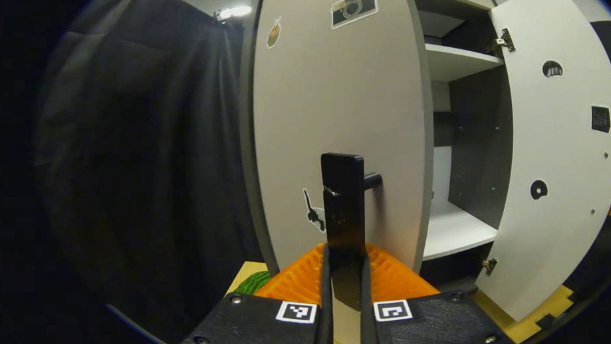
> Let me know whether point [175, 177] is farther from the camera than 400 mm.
Yes.
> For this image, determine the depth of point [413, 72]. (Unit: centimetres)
It's 9.0 cm away.
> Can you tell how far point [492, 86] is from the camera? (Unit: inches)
It's roughly 11.8 in from the lens.
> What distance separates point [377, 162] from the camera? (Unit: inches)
I'd say 4.9 in.
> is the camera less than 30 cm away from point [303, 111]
Yes.
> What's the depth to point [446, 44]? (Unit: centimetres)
Point [446, 44] sits about 42.7 cm away.
